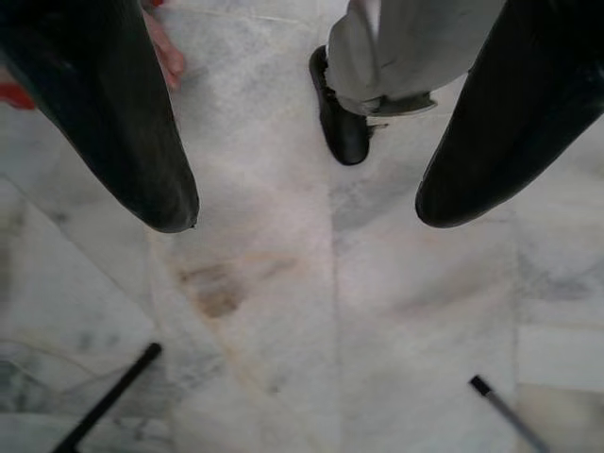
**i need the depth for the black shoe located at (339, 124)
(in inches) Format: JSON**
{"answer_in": 22.1}

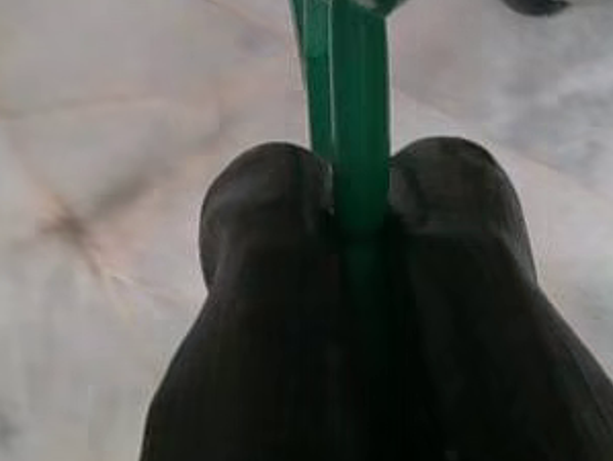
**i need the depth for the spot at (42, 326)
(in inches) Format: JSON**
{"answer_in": 27.9}

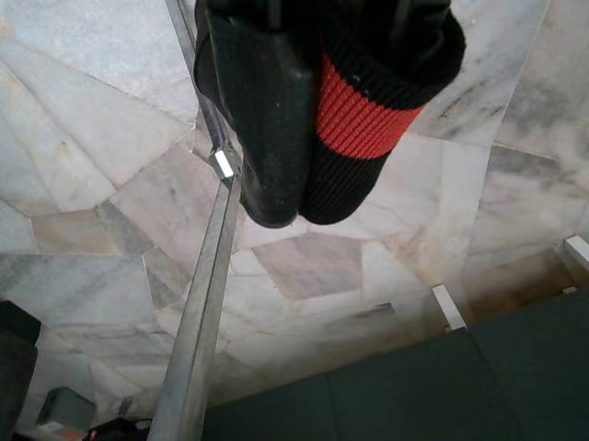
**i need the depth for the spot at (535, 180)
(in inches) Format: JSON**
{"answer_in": 34.8}

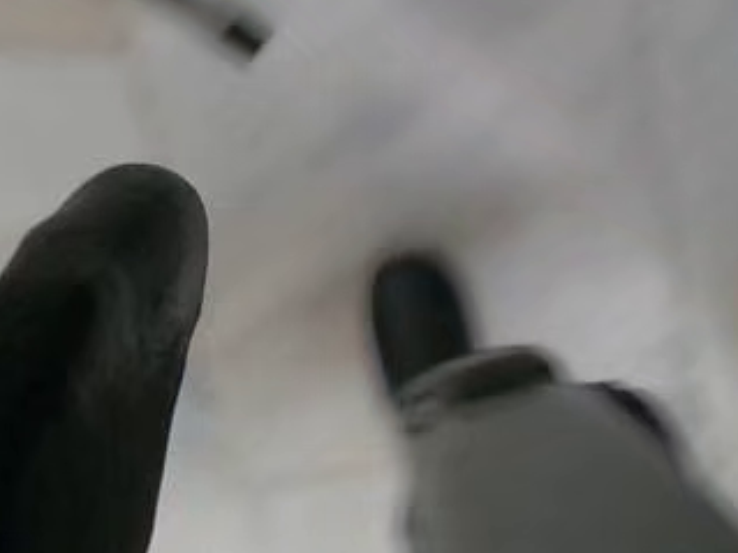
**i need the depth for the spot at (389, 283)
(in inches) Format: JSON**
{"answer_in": 22.8}

